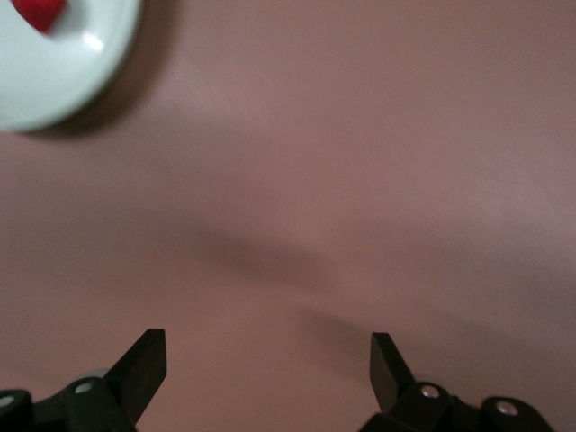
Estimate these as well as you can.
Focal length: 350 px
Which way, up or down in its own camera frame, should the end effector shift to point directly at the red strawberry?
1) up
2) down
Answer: 1
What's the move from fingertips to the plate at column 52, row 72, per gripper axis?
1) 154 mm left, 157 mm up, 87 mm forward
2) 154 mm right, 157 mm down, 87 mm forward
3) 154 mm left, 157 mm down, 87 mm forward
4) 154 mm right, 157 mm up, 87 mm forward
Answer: 1
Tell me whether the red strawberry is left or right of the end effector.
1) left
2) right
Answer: 1
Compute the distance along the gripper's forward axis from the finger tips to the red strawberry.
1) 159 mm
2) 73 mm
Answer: 2
